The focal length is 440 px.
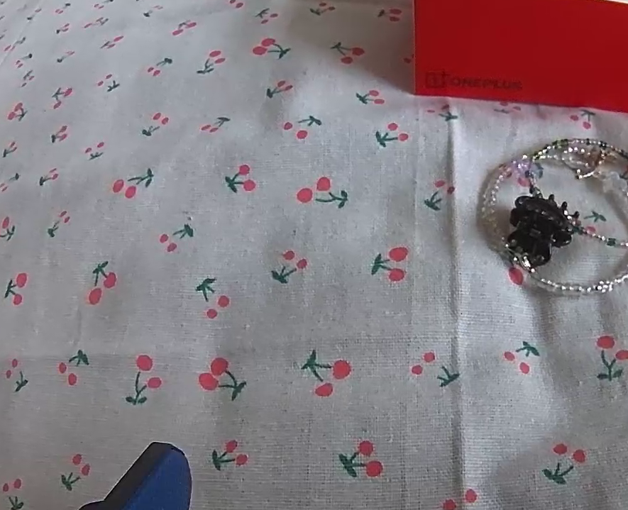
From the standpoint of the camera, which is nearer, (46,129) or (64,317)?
(64,317)

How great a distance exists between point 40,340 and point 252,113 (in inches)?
5.04

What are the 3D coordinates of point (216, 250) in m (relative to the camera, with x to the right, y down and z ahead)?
(-0.036, -0.002, 0.191)

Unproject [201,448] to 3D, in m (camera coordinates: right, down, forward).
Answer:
(-0.037, 0.059, 0.152)

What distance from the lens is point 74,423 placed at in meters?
0.167

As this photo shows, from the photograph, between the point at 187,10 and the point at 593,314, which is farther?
the point at 187,10

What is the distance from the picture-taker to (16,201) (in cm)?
22.9

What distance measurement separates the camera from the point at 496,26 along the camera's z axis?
0.179m

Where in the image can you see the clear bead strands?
[565, 233]

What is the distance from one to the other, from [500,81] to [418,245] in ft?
0.279

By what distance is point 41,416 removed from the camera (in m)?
0.170

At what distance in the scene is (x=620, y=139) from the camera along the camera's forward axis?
0.188 meters

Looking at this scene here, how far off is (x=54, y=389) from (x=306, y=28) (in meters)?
0.197

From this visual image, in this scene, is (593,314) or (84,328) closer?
(593,314)

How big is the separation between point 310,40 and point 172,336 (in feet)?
0.492

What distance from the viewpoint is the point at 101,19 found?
29.6 centimetres

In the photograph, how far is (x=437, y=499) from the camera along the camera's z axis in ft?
0.423

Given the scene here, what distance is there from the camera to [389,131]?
0.202 metres
